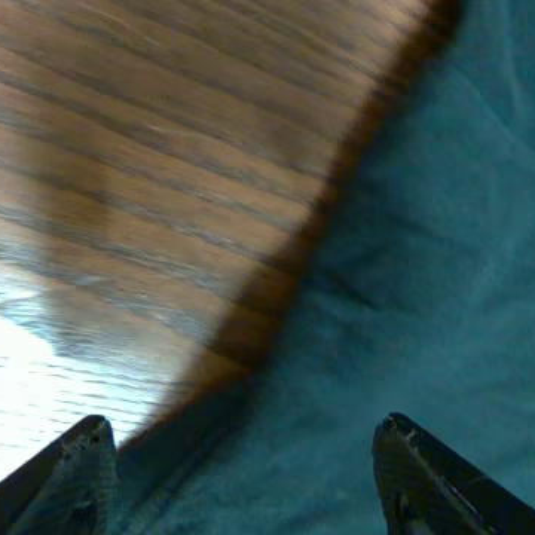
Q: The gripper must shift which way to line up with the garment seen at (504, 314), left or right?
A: Right
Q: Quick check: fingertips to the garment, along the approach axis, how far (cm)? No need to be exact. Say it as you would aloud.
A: Eight centimetres
